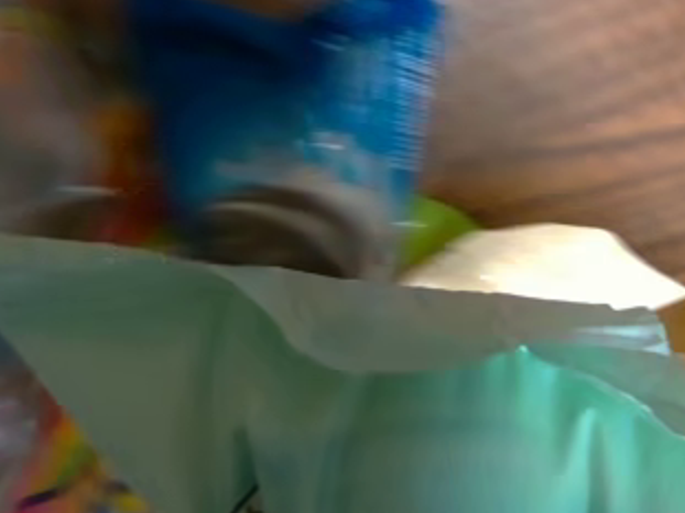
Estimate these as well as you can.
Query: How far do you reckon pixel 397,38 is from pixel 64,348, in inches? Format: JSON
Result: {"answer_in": 3.0}
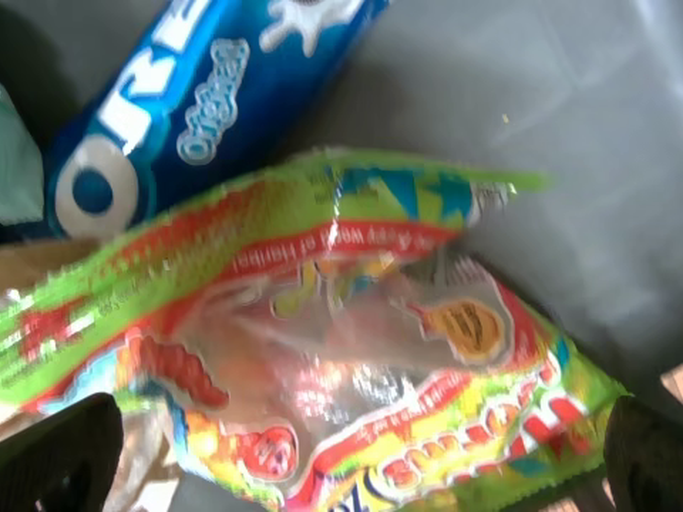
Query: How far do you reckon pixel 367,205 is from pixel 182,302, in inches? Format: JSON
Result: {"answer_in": 1.8}
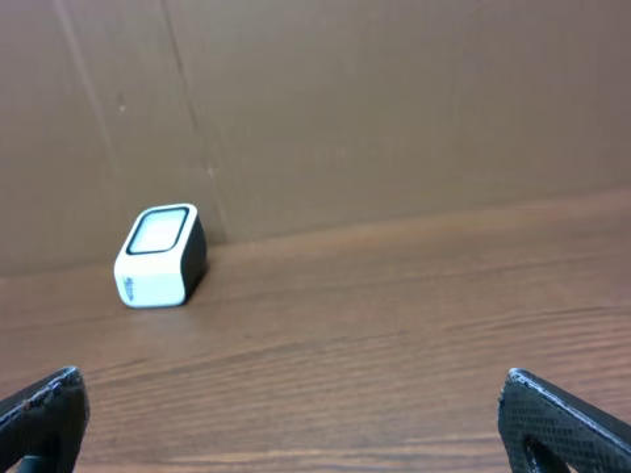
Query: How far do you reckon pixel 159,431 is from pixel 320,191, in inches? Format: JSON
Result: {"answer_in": 15.2}
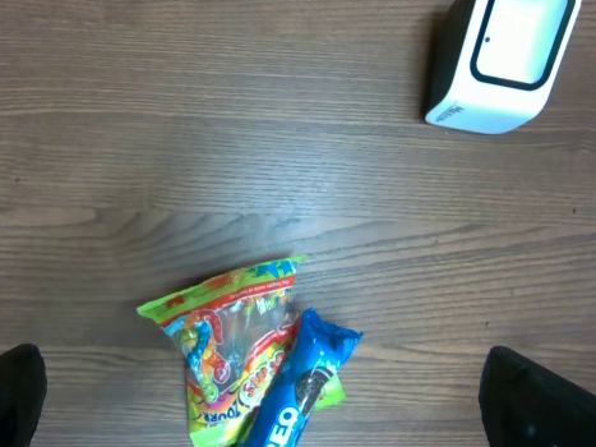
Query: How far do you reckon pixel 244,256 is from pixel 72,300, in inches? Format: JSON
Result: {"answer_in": 6.3}
